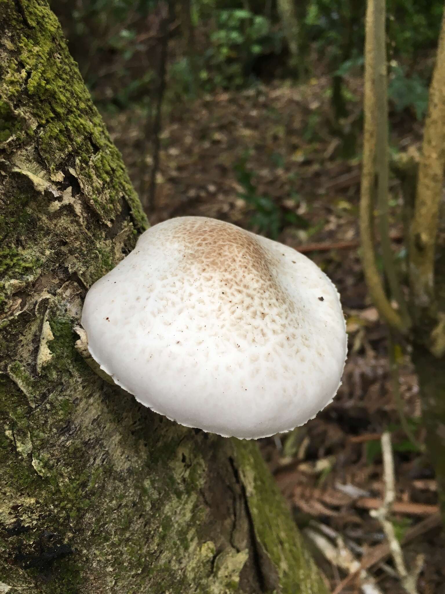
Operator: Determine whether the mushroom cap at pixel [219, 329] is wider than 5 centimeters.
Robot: yes
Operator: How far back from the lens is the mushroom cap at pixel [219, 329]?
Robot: 24.7 centimeters or so.
